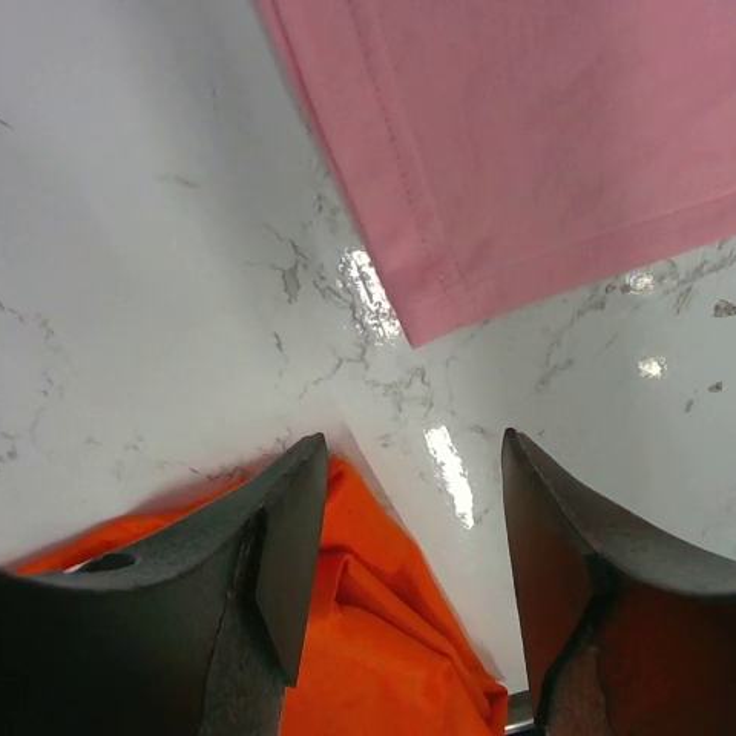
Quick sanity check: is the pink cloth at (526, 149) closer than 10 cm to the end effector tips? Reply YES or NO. YES
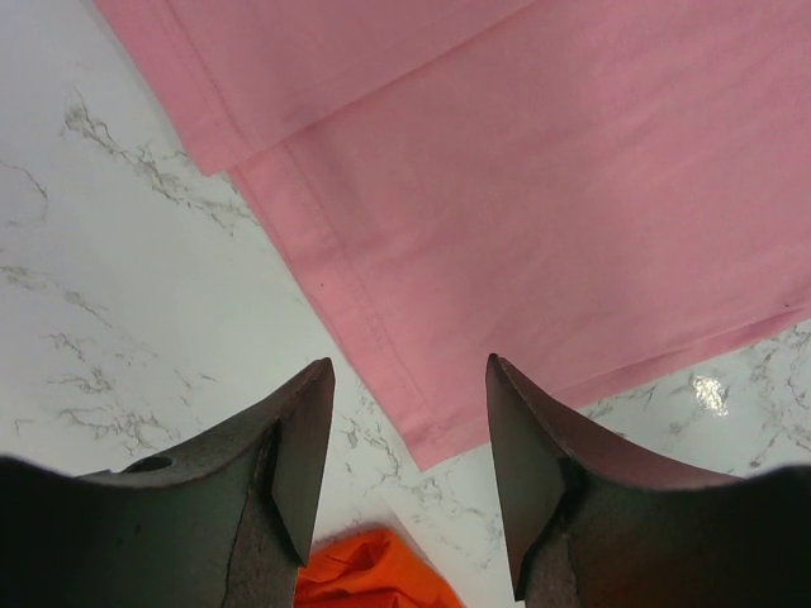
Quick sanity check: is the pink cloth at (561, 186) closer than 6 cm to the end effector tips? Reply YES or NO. NO
